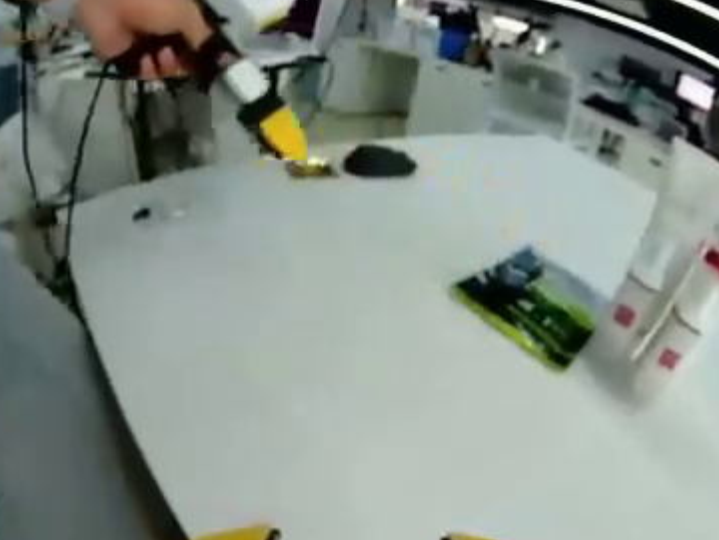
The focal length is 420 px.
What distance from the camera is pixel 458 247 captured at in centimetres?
41.9

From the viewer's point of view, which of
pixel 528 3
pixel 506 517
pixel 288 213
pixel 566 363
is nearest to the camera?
pixel 506 517

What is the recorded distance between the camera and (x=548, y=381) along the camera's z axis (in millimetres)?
279

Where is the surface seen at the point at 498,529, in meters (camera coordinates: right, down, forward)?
(0.074, 0.131, 0.181)

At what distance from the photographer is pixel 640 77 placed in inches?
149.74

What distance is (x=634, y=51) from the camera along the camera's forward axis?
3.801 metres

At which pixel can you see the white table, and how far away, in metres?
[344,421], 0.228 metres

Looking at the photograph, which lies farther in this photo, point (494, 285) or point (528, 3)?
point (528, 3)

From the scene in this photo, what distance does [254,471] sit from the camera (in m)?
0.193

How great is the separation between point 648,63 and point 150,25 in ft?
17.890

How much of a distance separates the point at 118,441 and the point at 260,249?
208mm

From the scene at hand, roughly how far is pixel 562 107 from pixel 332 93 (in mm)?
2176

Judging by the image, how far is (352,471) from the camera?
0.663ft

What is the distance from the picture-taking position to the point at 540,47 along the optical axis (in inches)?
184.01

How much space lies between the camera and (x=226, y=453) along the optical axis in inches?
7.82

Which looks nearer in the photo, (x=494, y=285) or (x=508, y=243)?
(x=494, y=285)

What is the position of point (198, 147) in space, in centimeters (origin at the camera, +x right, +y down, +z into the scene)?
(-77.7, -62.9, 192.8)

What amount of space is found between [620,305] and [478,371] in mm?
122
